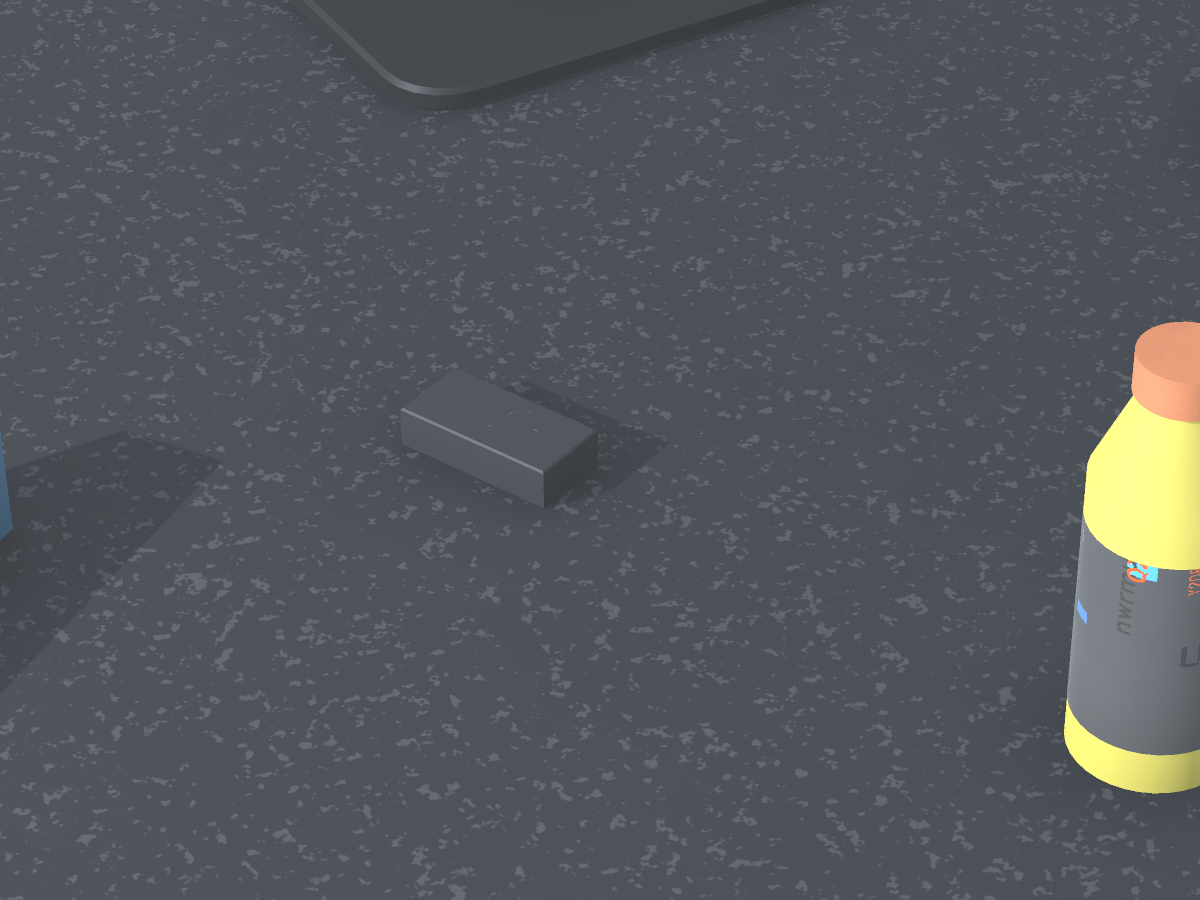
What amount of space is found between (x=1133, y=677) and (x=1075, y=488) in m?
0.153

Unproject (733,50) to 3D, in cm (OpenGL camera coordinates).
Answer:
(5.2, 15.5, -146.5)

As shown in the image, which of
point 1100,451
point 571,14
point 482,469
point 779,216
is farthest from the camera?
point 571,14

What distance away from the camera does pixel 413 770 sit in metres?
1.131

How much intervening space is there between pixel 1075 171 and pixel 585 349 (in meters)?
0.212

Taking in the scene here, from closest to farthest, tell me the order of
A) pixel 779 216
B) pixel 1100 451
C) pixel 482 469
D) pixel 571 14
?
pixel 1100 451
pixel 482 469
pixel 779 216
pixel 571 14

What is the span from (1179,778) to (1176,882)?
1.56 inches

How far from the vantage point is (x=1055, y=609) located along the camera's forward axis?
1.189 meters

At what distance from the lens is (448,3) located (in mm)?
1475

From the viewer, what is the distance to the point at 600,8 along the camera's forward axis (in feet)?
4.828

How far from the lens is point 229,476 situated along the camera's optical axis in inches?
49.13

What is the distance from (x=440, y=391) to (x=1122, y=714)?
0.900 ft

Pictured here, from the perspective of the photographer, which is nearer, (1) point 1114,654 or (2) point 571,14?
(1) point 1114,654

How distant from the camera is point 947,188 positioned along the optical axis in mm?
1385

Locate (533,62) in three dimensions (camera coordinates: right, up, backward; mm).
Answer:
(-25, 147, -1439)

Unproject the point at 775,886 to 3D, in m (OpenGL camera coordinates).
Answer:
(0.050, -0.126, -1.089)

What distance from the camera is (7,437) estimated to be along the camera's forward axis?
1.266 metres

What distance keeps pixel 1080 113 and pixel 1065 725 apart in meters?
0.359

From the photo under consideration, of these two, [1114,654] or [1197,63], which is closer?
[1114,654]

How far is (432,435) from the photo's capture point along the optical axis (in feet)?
4.096

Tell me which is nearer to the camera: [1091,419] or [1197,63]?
[1091,419]

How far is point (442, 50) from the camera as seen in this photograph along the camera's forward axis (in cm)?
144.7

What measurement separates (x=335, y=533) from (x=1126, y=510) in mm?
282
